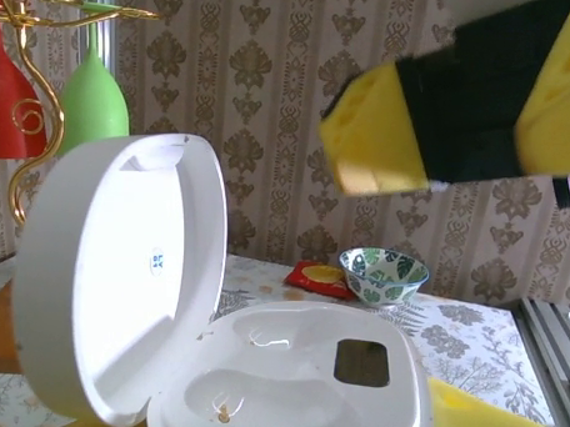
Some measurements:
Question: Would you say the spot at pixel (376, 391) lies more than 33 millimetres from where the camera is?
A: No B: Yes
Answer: B

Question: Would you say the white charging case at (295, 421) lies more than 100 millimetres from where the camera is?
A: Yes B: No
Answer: B

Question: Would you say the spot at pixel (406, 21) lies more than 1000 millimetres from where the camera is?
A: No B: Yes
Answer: A

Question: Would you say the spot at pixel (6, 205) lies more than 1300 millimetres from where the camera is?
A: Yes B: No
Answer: B

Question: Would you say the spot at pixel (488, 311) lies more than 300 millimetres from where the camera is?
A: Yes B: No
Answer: A

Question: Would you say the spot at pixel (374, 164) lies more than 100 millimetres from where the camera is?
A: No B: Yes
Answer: B

